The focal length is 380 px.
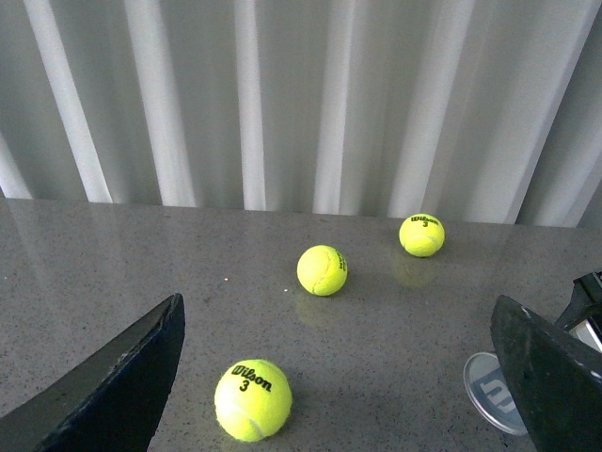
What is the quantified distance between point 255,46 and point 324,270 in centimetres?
34.6

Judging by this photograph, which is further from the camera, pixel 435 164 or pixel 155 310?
pixel 435 164

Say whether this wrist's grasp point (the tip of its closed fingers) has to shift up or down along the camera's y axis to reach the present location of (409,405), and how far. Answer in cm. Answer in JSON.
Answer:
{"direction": "down", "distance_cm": 15.5}

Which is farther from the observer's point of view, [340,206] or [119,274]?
[340,206]

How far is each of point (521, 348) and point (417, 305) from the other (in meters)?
0.44

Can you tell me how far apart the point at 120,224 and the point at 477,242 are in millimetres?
630

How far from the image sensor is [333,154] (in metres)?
0.65

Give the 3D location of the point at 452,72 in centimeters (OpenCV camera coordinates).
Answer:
(23.1, -24.1, 56.6)

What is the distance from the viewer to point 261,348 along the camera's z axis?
1.418 ft

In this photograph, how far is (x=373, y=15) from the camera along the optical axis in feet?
1.76

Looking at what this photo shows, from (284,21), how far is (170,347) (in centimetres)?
57.4

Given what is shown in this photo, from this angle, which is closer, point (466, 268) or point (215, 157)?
point (466, 268)

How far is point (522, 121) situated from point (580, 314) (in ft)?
1.33

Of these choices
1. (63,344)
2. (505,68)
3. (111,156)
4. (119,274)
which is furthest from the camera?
(111,156)

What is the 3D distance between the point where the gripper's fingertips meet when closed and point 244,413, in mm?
250

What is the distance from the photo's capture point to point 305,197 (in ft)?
2.38

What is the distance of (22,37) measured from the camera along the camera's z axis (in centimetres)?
57.8

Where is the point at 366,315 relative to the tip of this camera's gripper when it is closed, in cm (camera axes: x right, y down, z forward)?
(7.7, 8.8, 38.8)

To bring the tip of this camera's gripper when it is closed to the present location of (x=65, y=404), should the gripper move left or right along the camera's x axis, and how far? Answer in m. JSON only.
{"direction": "left", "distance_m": 0.048}

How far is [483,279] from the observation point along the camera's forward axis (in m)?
0.57

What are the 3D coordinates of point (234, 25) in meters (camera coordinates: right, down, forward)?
(-0.098, -0.306, 0.555)

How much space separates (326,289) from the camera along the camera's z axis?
1.613 ft

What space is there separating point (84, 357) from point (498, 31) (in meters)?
0.70

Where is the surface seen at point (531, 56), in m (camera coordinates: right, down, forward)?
(0.351, -0.265, 0.564)

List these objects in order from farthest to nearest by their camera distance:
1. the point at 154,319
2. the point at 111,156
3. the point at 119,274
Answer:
1. the point at 111,156
2. the point at 119,274
3. the point at 154,319

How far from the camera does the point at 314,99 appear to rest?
0.62 metres

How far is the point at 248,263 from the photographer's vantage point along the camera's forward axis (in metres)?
0.58
